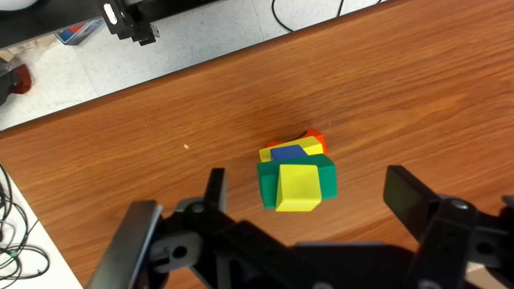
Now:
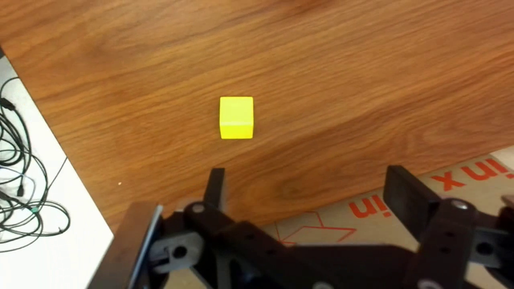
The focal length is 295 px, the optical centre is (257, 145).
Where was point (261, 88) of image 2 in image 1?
hidden
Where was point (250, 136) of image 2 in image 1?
hidden
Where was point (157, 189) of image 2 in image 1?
out of view
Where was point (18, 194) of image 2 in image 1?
out of view
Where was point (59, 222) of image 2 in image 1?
[38, 265]
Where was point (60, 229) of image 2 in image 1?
[39, 271]
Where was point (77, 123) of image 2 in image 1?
[91, 263]
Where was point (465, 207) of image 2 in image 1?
on the gripper
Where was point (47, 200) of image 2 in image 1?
[27, 244]
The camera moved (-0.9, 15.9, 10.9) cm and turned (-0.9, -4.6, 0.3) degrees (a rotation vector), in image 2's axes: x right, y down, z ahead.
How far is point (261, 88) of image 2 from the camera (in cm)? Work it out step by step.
Same point in image 1: hidden, so can't triangulate
Estimated depth ~ 26.2 cm
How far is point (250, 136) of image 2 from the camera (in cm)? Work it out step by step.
Same point in image 1: hidden, so can't triangulate
Estimated depth ~ 26.8 cm
